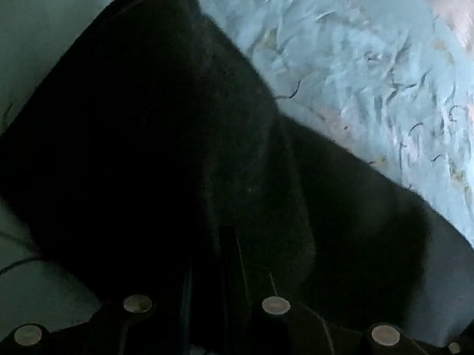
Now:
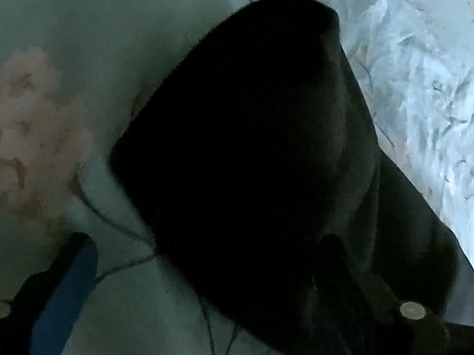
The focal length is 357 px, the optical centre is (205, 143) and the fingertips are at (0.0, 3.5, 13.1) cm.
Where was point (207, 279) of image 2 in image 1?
[92, 274]
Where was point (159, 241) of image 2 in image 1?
[37, 241]
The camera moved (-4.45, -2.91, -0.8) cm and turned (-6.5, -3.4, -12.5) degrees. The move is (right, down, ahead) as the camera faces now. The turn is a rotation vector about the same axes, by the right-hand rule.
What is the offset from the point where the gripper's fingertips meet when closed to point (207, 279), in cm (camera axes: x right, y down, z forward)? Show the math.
Match in image 1: (92, 274)
Lens distortion: too large to triangulate
Depth ≈ 14.1 cm
Right of the camera ≈ 0.1 cm
Down from the camera ≈ 5.6 cm
Offset = (right, down, depth) − fingertips = (0.1, 5.6, 14.1) − (0.0, 3.5, 13.1) = (0.1, 2.1, 1.0) cm
Is that point where the fingertips would close? no
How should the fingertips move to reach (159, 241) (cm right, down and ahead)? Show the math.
Match in image 1: (37, 241)
Lens distortion: too large to triangulate
Depth ≈ 14.3 cm
Right of the camera = (x − centre x) × depth ÷ focal length = (159 − 205) × 14.3 ÷ 357 = -1.8 cm
Down from the camera = (y − centre y) × depth ÷ focal length = (241 − 143) × 14.3 ÷ 357 = 3.9 cm
Offset = (right, down, depth) − fingertips = (-1.8, 3.9, 14.3) − (0.0, 3.5, 13.1) = (-1.8, 0.4, 1.2) cm
Is that point where the fingertips would close? maybe
